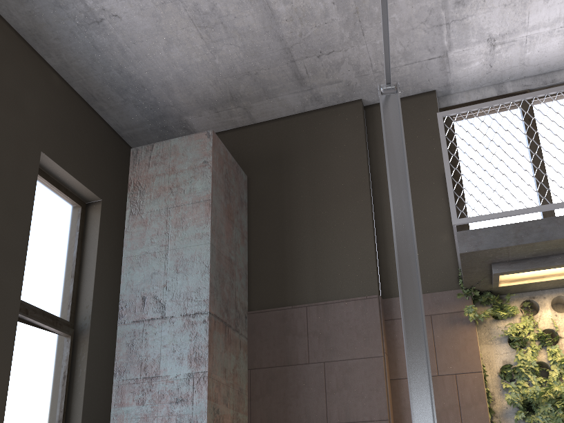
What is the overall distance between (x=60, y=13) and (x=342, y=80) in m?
2.43

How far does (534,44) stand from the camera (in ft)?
17.7

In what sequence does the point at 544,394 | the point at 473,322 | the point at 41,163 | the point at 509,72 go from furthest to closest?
the point at 509,72 > the point at 41,163 > the point at 473,322 > the point at 544,394

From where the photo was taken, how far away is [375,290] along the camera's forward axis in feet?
16.5

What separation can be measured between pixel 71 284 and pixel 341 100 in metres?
3.04

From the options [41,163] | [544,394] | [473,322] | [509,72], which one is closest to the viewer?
[544,394]

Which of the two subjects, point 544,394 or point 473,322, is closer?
point 544,394

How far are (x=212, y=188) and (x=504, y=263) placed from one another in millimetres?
2325

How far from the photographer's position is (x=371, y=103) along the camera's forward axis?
6.01 metres

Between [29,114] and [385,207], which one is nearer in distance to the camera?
[29,114]

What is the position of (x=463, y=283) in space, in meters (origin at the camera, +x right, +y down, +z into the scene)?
(1.40, 0.56, 4.68)

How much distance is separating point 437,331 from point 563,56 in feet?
8.77

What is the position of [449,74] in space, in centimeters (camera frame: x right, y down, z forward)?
(150, -121, 569)

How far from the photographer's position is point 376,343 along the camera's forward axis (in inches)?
189

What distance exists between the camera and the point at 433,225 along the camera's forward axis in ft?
17.2

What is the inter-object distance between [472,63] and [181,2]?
2.56 metres

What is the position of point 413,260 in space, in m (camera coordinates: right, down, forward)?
(0.38, 0.14, 1.76)

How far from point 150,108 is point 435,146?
2.70 metres

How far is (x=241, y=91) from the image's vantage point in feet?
19.0

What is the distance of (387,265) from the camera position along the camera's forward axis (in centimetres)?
522

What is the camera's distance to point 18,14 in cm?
490

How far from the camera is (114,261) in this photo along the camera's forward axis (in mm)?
5746
